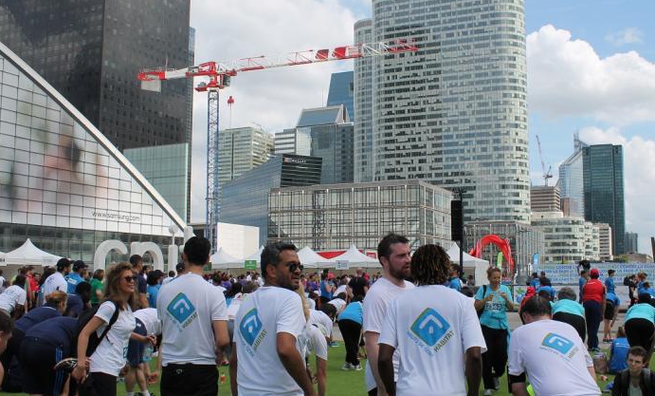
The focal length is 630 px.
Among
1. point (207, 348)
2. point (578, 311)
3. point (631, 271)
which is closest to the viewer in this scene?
point (207, 348)

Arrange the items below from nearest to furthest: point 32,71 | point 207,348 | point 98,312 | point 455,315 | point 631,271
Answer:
point 455,315 < point 207,348 < point 98,312 < point 631,271 < point 32,71

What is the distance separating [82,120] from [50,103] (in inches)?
111

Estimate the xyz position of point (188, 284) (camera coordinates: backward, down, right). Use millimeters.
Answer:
(-4925, 671, -1078)

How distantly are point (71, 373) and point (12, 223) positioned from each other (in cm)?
5098

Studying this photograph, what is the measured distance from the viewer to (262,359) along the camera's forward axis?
3.89 m

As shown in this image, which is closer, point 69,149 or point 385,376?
point 385,376

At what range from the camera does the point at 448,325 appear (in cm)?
358

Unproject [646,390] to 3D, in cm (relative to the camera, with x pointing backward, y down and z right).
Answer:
(-719, 227, 377)

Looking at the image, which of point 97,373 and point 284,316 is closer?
point 284,316

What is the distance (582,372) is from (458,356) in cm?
102

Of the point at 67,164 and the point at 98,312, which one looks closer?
the point at 98,312

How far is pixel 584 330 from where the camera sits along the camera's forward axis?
893cm

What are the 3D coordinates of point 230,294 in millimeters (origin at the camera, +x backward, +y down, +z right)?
(-14640, 2244, -2230)

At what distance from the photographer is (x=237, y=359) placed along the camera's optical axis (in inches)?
162

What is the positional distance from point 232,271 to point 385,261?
208ft

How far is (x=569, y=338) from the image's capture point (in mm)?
4117

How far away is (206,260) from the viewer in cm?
512

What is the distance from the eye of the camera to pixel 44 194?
175 ft

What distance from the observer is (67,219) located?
54736 millimetres

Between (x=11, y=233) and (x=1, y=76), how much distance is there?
40.4 ft

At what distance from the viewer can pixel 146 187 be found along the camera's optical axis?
6049cm

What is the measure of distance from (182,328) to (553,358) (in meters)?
2.71
